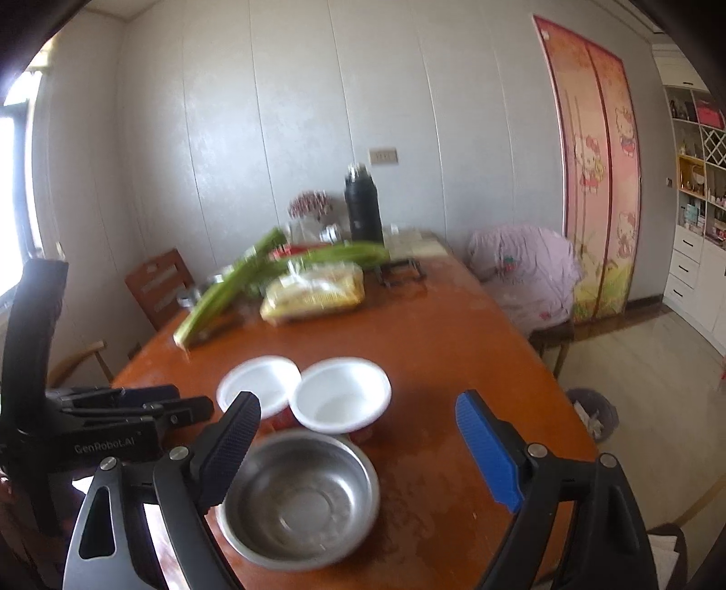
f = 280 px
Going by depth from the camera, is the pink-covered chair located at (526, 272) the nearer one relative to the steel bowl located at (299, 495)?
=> No
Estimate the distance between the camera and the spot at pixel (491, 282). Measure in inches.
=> It's 48.8in away.
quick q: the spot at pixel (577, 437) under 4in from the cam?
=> No
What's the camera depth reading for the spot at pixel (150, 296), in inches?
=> It's 41.0in away.
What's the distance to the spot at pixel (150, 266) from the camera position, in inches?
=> The camera is 43.2in from the spot at pixel (150, 266).
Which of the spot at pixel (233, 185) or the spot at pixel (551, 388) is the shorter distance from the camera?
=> I'd say the spot at pixel (551, 388).
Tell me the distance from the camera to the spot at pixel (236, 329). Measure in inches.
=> The spot at pixel (236, 329) sits about 23.2in away.
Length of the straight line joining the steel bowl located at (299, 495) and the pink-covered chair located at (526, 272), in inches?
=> My estimate is 53.1in.
